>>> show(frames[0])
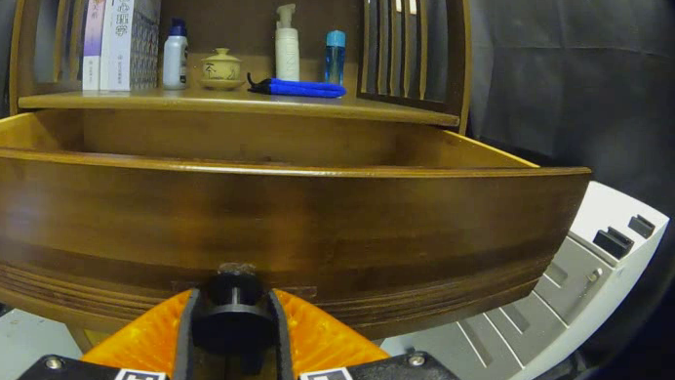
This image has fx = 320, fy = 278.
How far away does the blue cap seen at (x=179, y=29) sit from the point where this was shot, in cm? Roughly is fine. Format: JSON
{"answer_cm": 40}
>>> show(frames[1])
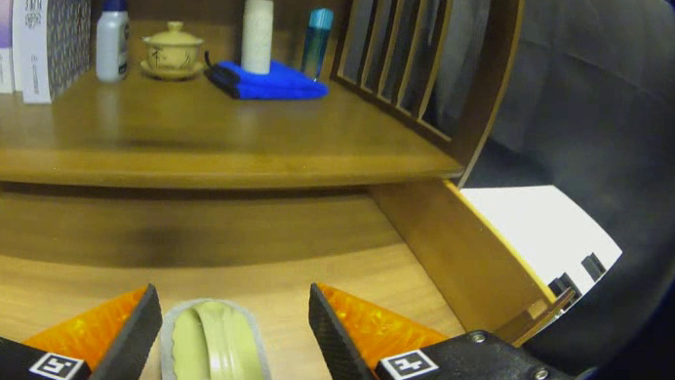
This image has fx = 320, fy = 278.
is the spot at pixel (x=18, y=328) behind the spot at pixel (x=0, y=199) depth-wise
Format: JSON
{"answer": false}
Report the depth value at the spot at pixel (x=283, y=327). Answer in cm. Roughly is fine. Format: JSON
{"answer_cm": 24}
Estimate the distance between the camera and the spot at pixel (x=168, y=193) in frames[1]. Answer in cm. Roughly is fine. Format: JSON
{"answer_cm": 32}
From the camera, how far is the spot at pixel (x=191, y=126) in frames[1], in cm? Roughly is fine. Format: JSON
{"answer_cm": 25}
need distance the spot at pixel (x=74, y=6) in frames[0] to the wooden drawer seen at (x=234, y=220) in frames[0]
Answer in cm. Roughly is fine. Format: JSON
{"answer_cm": 47}
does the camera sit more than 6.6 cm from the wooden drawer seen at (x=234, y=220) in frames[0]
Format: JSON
{"answer": true}
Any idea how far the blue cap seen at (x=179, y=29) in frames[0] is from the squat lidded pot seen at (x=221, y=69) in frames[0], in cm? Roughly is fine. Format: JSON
{"answer_cm": 11}
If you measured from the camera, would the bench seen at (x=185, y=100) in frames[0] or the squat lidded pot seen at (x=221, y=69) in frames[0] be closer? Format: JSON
{"answer": "bench"}
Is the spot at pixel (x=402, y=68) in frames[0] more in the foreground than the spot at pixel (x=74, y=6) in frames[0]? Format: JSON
{"answer": false}
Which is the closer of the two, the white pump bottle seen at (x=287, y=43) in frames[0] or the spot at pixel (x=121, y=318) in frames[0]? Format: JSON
{"answer": "spot at pixel (x=121, y=318) in frames[0]"}
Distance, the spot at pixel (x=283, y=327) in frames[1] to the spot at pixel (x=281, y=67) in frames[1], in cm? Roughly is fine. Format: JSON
{"answer_cm": 41}
